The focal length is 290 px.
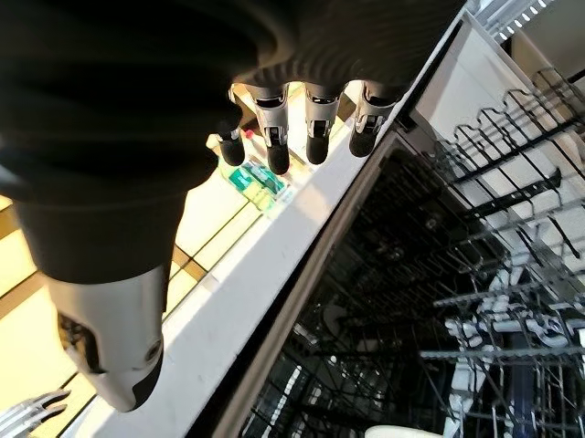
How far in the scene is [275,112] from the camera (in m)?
0.155

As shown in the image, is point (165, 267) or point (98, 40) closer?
point (98, 40)

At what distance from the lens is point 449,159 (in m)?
0.555

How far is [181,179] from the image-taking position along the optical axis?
5.9 centimetres

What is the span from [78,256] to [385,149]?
55.7 centimetres

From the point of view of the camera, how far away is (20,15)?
1.46 inches

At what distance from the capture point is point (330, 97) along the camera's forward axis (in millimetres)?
141

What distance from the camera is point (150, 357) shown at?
81 millimetres

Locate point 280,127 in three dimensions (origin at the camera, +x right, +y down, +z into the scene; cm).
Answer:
(0.1, -6.2, 16.8)

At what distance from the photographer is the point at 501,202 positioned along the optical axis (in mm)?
550

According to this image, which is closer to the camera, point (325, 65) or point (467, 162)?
point (325, 65)

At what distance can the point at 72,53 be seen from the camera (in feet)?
0.131

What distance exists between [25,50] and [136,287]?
4.6cm

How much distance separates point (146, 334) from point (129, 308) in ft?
0.041

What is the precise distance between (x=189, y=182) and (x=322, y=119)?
12.3 cm

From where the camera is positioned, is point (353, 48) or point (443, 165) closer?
point (353, 48)

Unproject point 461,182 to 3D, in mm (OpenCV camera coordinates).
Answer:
(353, -99, 562)

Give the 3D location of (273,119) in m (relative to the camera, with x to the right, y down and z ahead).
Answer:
(-0.003, -0.063, 0.159)

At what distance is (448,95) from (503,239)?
0.321 metres

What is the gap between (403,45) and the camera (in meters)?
0.074

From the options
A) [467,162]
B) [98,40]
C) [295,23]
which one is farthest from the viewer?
[467,162]

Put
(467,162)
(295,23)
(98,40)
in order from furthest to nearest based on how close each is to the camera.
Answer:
1. (467,162)
2. (295,23)
3. (98,40)
